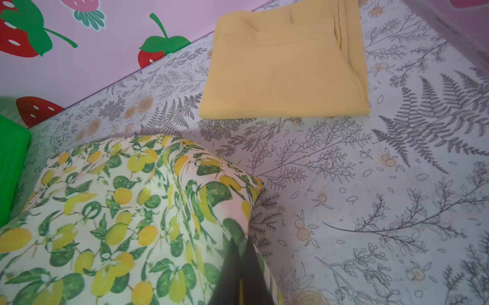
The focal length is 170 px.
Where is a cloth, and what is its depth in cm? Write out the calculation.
Position in the image: (289, 67)
Opposite edges: (211, 60), (364, 57)
Size in the image = √((364 - 211)² + (60 - 57)²) = 153 px
True size ≈ 22.9 cm
Depth = focal length · true size / size in the image = 170 · 22.9 / 153 = 25.4 cm
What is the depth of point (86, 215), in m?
0.246
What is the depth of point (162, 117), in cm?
33.6
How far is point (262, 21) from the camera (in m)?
0.307
